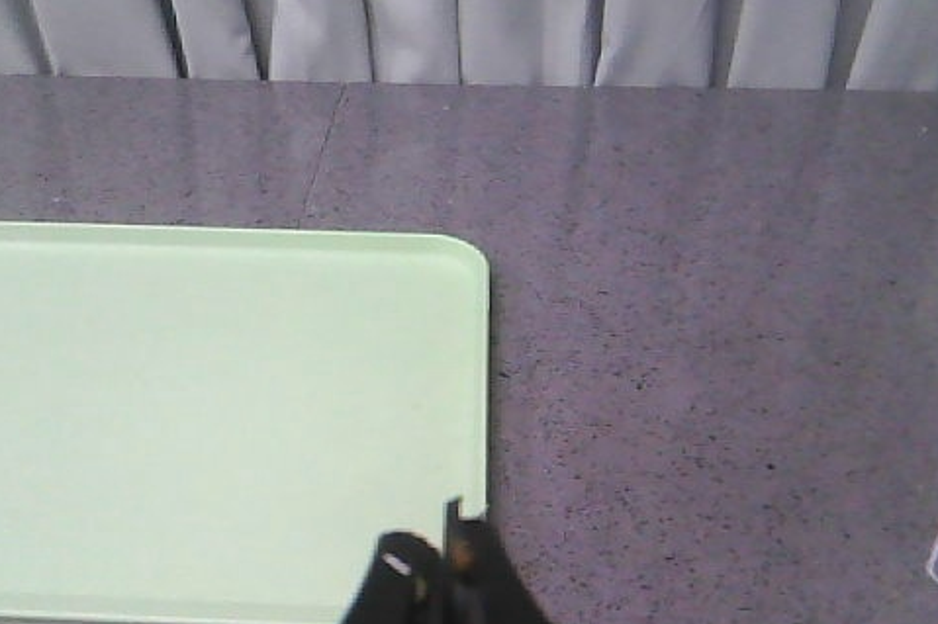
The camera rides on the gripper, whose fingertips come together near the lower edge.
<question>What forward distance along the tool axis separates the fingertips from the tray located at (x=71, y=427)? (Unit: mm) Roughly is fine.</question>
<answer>285 millimetres</answer>
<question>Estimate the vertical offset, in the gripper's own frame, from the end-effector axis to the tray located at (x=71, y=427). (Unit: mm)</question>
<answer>down: 115 millimetres</answer>
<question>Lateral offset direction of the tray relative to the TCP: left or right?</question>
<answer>left</answer>
